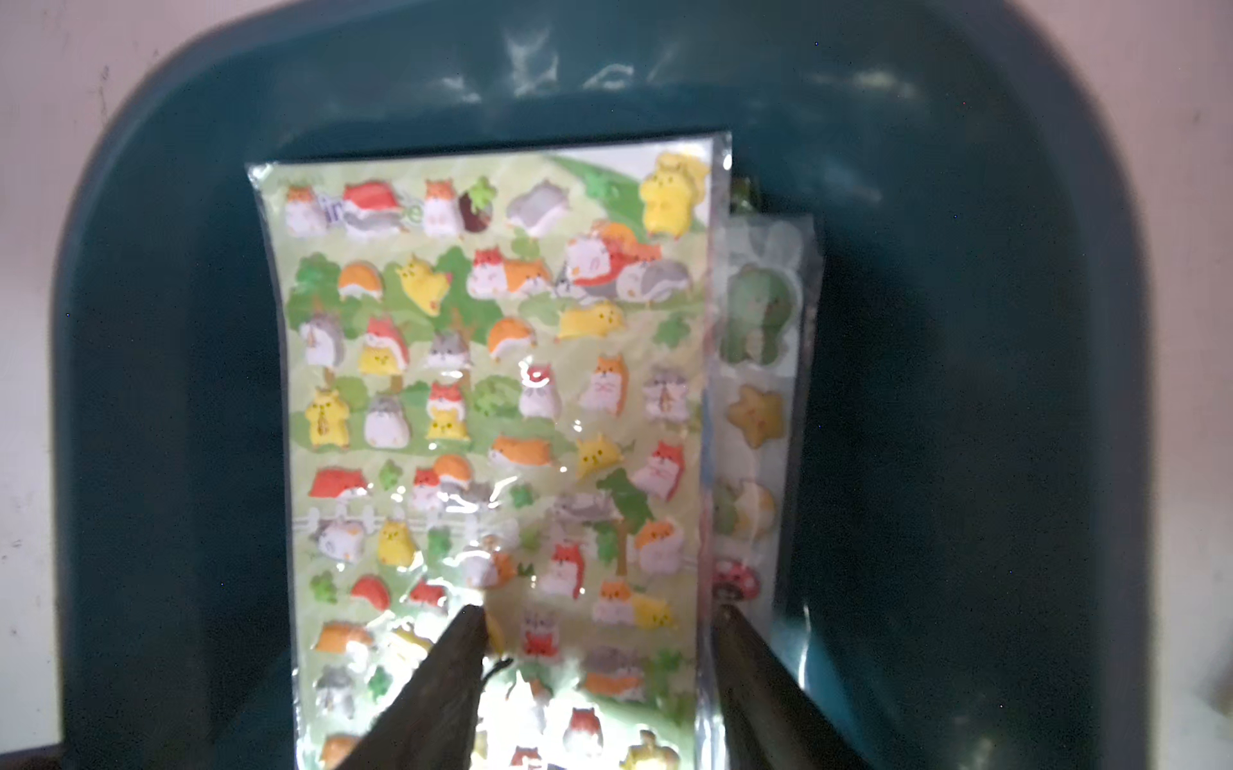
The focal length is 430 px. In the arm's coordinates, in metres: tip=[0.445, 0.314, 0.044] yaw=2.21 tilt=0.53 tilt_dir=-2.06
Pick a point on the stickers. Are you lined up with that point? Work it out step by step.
Stickers: at (494, 374)
Going straight down, the gripper lands at: (604, 619)
Offset right in the picture ≈ -0.024 m
Offset up in the picture ≈ 0.053 m
Picture right, in the arm's axes = (cos(yaw), sin(yaw)) = (cos(2.21), sin(2.21)) = (-0.597, 0.803)
Picture up, in the arm's axes = (-sin(yaw), cos(yaw)) = (-0.803, -0.597)
Move = offset right · picture right + offset up · picture up = -0.024 · (-0.597, 0.803) + 0.053 · (-0.803, -0.597) = (-0.028, -0.051) m
Goal = tip + move = (0.445, 0.314) + (-0.028, -0.051) = (0.417, 0.263) m
Distance to move = √((-0.028)² + (-0.051)²) = 0.058 m
Lined up (within 0.02 m)? 0.058 ≥ 0.02, so no
